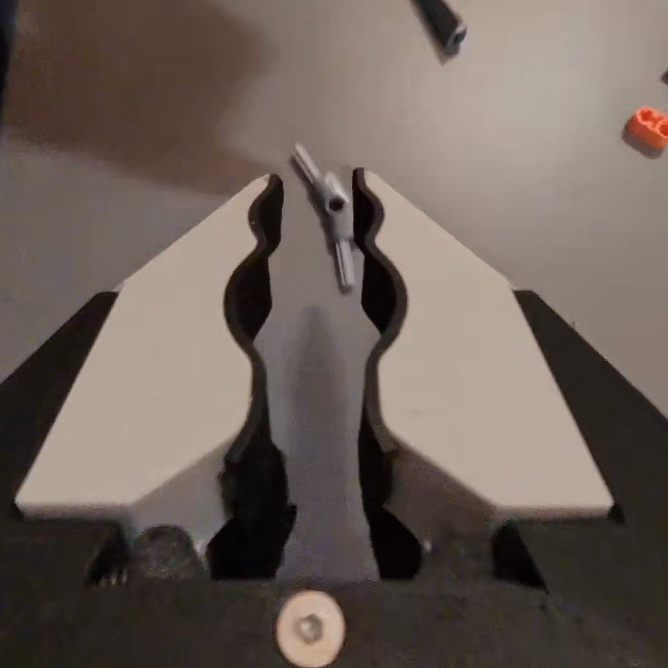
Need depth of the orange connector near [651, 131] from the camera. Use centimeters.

19.1

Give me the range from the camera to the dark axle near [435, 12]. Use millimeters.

196

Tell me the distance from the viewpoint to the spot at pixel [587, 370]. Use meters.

0.083

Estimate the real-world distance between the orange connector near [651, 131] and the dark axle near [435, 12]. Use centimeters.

8.7

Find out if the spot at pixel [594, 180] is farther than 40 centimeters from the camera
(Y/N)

N

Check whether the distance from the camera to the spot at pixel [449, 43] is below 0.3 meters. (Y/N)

Y

